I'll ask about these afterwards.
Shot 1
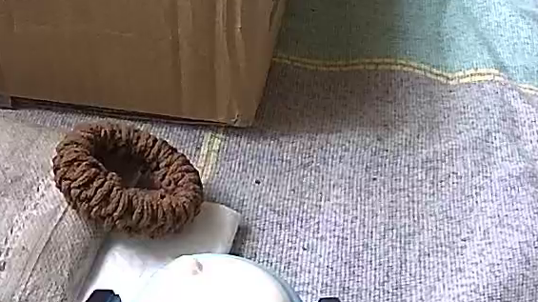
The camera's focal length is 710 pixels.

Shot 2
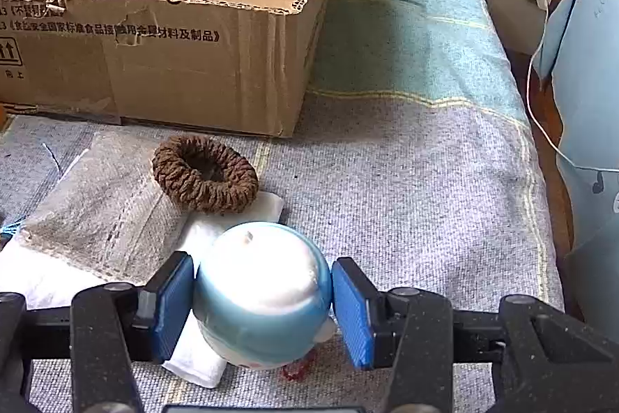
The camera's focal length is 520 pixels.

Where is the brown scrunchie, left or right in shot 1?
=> Left
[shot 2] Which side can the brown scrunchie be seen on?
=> Left
